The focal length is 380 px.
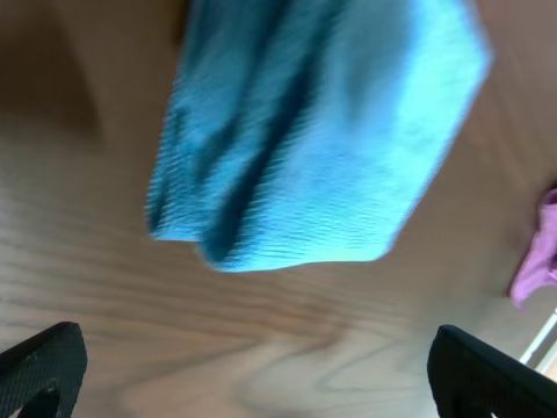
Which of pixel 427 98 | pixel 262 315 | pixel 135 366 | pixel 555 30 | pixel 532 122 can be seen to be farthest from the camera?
pixel 532 122

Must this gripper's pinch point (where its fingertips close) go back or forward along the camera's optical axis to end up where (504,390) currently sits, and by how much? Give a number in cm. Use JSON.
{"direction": "back", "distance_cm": 2.6}

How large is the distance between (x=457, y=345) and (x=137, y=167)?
0.121 metres

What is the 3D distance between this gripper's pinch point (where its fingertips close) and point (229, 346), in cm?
14.8

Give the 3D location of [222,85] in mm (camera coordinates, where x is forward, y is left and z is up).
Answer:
(116, 18, 38)

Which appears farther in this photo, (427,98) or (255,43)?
(427,98)

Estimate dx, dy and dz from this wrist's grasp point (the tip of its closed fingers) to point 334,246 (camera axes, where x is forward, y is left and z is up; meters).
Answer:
(0.066, -0.031, 0.018)

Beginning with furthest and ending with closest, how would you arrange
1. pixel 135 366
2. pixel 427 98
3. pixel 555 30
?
1. pixel 555 30
2. pixel 135 366
3. pixel 427 98

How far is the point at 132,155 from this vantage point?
142 millimetres

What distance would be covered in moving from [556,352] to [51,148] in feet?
4.412

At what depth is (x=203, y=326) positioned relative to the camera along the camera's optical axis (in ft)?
0.687

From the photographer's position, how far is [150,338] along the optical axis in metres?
0.189

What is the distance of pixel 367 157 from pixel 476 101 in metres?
0.166

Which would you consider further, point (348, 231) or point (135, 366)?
point (135, 366)

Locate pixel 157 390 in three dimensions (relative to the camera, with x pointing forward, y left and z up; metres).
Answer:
(0.211, 0.070, -0.105)

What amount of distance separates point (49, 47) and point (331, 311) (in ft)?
0.798

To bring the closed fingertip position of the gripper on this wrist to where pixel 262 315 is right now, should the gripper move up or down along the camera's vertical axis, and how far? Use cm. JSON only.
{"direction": "down", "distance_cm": 3.3}

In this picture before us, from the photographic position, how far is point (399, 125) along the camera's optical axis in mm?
160

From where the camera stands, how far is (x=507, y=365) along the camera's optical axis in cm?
7.3

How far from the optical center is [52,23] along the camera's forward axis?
109mm

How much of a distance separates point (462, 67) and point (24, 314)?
21.1 centimetres

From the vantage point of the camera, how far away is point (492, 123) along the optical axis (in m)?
0.303

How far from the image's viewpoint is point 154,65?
13.2 cm

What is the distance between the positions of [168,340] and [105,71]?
5.47 inches

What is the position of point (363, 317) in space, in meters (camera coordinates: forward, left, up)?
(0.326, -0.072, -0.092)

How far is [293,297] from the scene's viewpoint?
249mm

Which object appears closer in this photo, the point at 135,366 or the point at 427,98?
the point at 427,98
